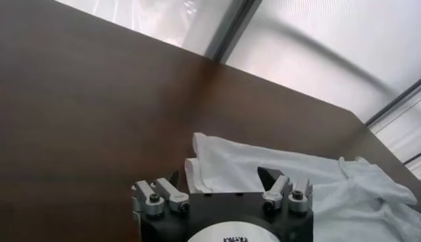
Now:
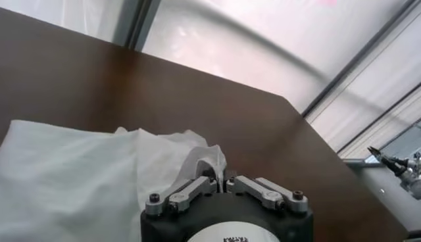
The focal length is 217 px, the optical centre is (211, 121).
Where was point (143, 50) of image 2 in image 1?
[226, 63]
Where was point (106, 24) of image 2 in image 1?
[202, 40]
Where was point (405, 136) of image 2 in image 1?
out of view
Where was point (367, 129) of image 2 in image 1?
out of view
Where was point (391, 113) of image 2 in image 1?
out of view
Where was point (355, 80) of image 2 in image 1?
out of view
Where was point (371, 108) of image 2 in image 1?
out of view
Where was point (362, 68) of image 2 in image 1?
out of view
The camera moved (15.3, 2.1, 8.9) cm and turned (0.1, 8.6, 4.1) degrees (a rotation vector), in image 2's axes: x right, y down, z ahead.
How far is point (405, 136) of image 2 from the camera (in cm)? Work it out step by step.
Same point in image 1: out of view, so can't triangulate
Estimated depth ≈ 233.1 cm
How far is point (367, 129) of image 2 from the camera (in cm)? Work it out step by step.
Same point in image 1: out of view, so can't triangulate
Estimated depth ≈ 193.2 cm
